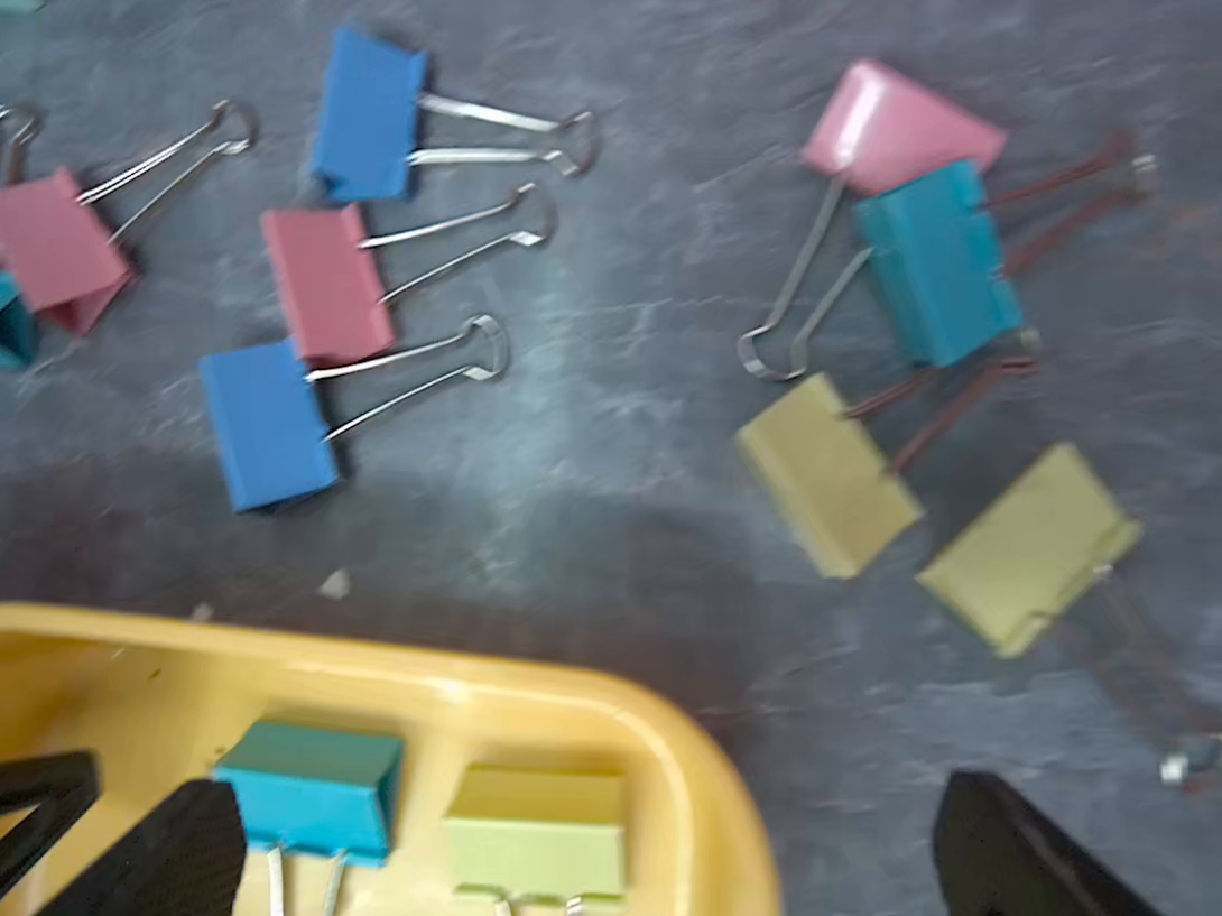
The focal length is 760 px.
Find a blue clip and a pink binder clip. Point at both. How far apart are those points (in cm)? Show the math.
Blue clip: at (923, 223), depth: about 22.7 cm
Pink binder clip: at (56, 247), depth: about 27.3 cm
Gap in the image plane: about 29.2 cm
Depth gap = 27.3 - 22.7 = 4.6 cm
Distance = sqrt(gap in the image plane^2 + depth gap^2) = sqrt(29.2^2 + 4.6^2) = 29.6 cm
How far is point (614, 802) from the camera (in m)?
0.221
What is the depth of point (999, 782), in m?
0.090
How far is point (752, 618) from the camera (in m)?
0.242
